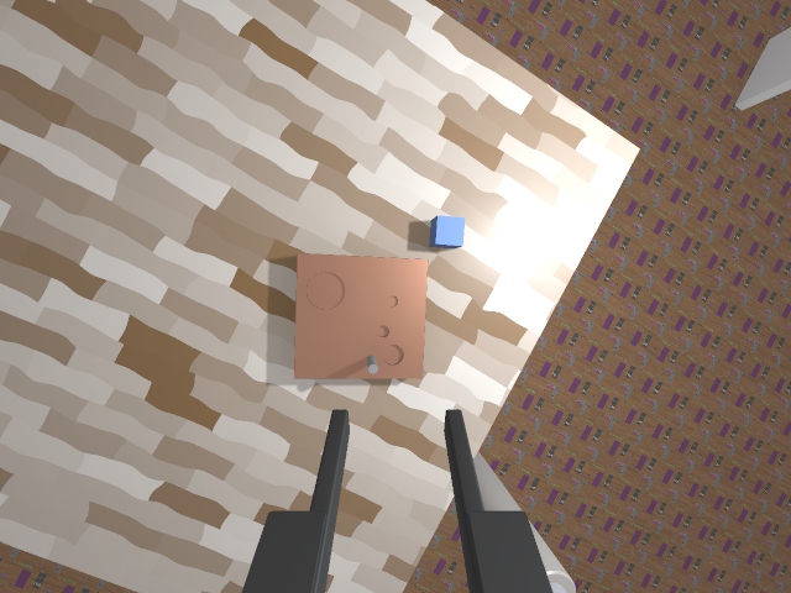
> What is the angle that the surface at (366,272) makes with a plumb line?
90 deg
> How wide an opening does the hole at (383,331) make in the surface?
17mm
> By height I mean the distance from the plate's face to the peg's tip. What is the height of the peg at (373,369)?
49mm
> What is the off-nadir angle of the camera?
8 deg
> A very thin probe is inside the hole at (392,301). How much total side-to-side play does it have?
16mm
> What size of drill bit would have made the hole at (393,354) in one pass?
30mm
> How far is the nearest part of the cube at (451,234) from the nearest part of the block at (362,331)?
23mm
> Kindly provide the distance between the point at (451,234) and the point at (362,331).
183mm
